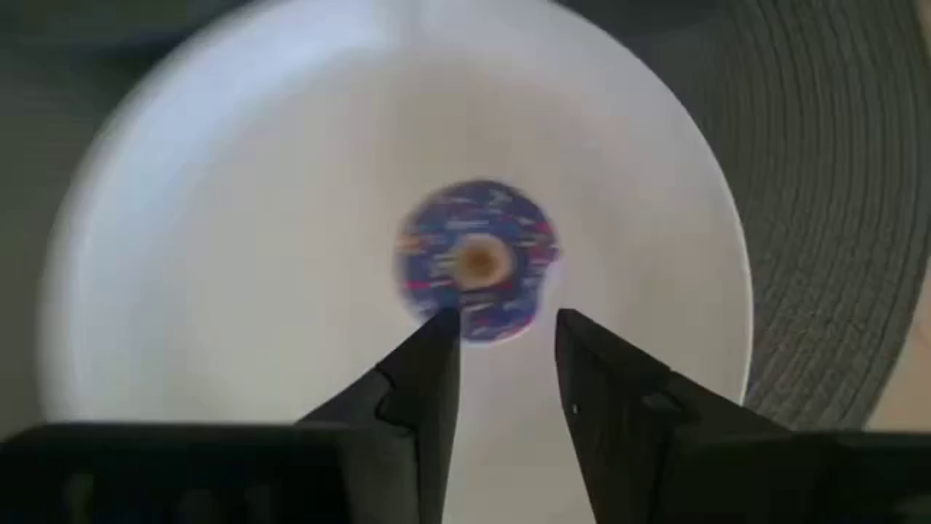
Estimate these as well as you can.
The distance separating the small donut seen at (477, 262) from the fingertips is 0.045 metres.
